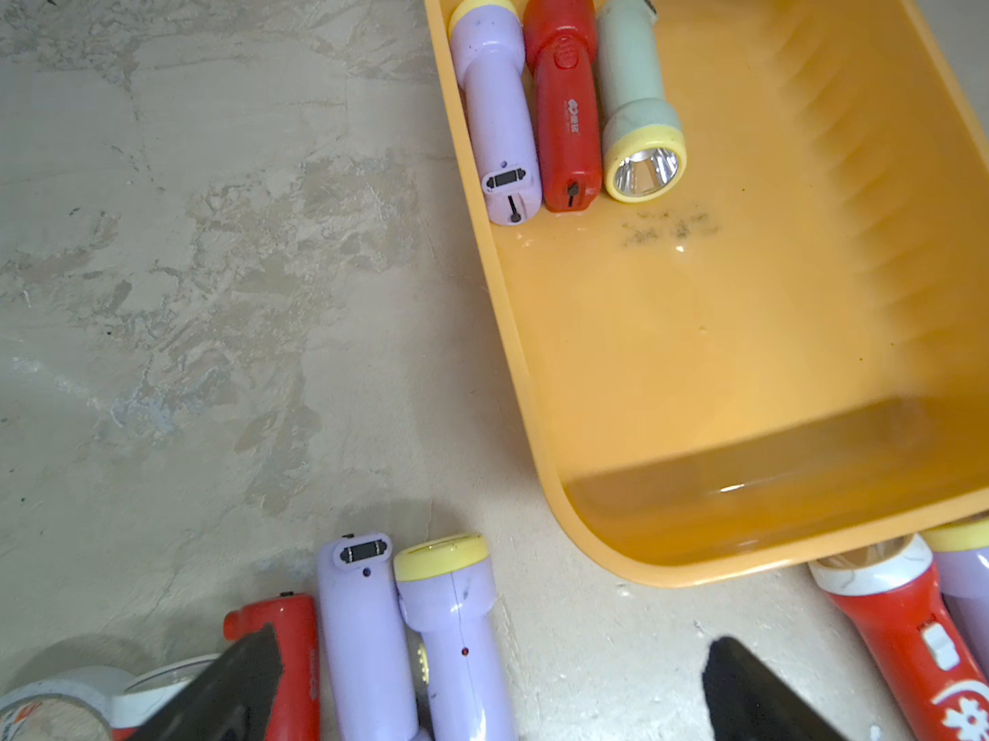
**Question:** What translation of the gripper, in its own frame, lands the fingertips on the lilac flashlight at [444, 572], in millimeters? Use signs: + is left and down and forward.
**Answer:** [23, 65, 86]

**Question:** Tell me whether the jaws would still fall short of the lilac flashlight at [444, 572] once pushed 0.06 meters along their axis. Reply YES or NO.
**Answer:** YES

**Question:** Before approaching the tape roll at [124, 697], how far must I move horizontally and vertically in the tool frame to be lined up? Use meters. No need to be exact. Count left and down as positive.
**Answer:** [0.15, 0.10]

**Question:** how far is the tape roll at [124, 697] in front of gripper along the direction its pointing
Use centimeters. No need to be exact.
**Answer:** 6

